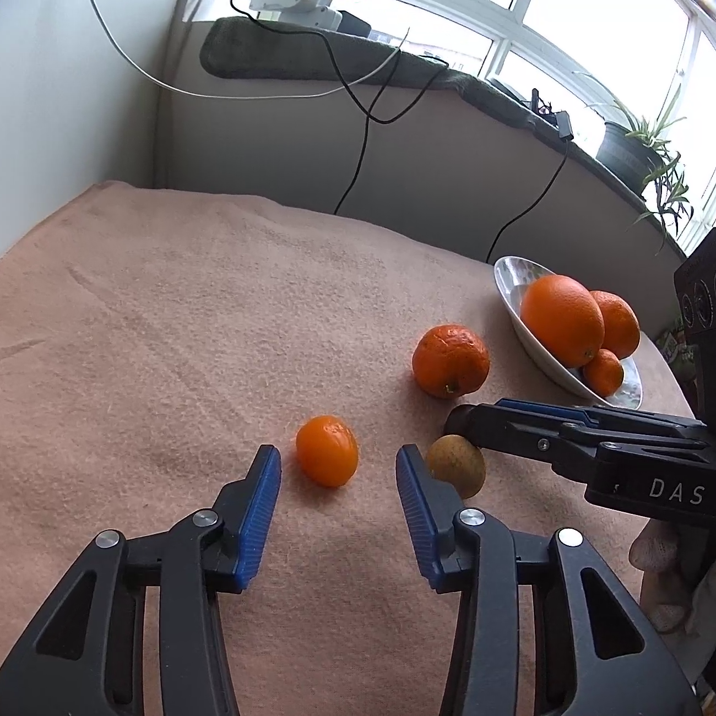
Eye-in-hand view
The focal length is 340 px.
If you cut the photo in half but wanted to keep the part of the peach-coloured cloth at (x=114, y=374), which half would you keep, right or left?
left
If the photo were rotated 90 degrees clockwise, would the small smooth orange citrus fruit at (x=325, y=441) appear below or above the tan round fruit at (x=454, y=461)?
above
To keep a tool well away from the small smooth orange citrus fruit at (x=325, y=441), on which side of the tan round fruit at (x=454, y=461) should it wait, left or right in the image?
right
